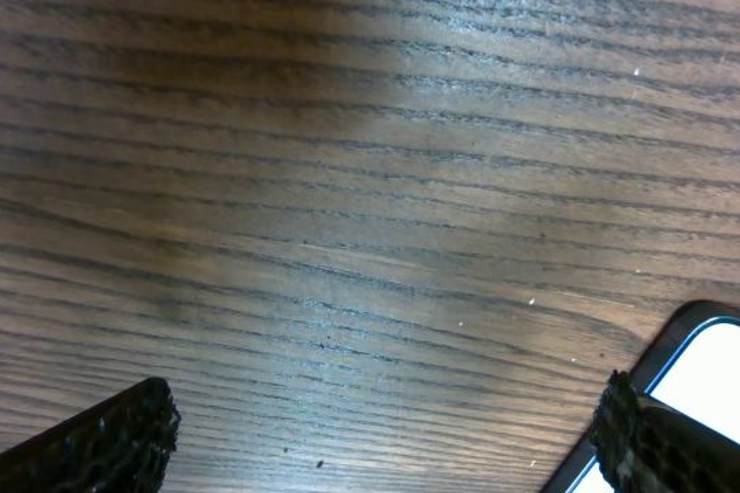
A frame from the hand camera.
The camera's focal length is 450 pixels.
<question>From the wrist camera view, is the phone on the gripper's left side?
(A) No
(B) Yes</question>
<answer>A</answer>
<question>What is the distance between the camera and the phone?
(A) 86 mm
(B) 60 mm
(C) 124 mm
(D) 180 mm</question>
<answer>C</answer>
